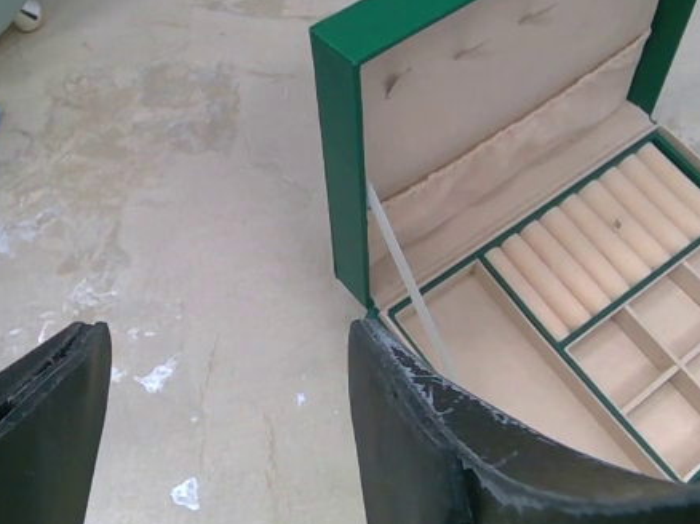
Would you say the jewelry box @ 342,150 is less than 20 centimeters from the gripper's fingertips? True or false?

true

